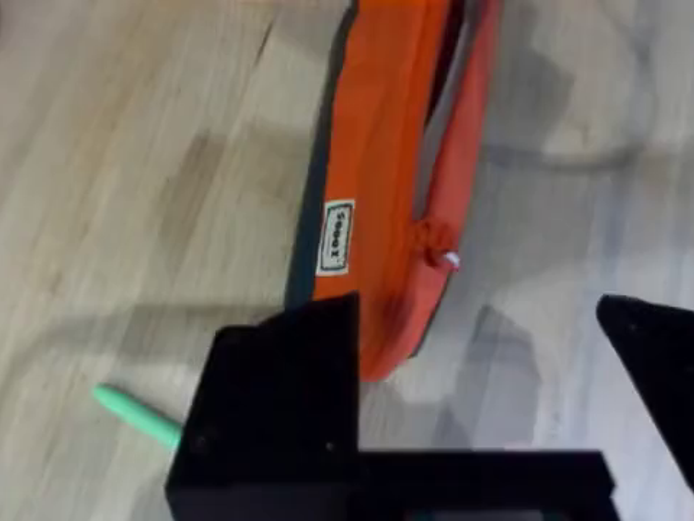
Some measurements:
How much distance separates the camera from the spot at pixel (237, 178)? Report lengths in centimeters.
29.6
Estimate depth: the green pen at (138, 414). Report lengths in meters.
0.263
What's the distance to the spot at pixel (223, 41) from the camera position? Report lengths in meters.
0.306
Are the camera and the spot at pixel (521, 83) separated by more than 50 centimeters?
No.
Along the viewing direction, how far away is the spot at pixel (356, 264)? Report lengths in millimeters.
236
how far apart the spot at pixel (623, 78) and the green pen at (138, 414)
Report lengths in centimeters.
36.5
